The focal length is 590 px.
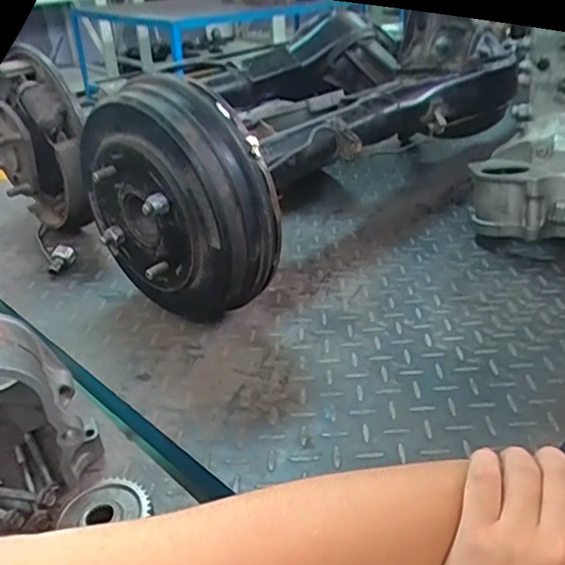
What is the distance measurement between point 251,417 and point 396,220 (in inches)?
19.63

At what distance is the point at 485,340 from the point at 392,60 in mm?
833

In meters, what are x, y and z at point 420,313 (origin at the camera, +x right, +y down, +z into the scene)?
(0.161, 0.036, 0.683)

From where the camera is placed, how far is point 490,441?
0.506 metres

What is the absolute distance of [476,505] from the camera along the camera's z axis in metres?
0.294

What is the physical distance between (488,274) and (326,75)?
0.701m

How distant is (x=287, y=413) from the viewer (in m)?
0.547

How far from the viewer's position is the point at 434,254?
32.26 inches

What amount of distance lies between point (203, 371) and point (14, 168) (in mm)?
496

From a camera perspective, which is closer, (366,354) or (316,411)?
(316,411)

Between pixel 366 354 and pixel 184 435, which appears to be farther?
pixel 366 354

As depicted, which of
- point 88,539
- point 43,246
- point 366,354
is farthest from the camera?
point 43,246

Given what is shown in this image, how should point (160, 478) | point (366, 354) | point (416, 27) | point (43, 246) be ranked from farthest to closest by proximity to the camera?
point (416, 27) → point (43, 246) → point (366, 354) → point (160, 478)

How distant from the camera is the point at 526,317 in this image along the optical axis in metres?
0.665

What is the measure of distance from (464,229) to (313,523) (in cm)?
67.1

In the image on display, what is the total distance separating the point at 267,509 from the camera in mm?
286

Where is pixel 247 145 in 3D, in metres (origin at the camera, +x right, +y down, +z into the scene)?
(-0.034, -0.133, 0.571)

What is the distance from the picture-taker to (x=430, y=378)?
58.5 centimetres

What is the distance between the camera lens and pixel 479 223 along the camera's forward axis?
32.52 inches

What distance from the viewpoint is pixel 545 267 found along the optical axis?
0.769 meters

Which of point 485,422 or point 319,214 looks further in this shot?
point 319,214

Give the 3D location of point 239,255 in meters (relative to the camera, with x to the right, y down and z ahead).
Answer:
(-0.043, -0.027, 0.585)

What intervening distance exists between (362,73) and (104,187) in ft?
2.728
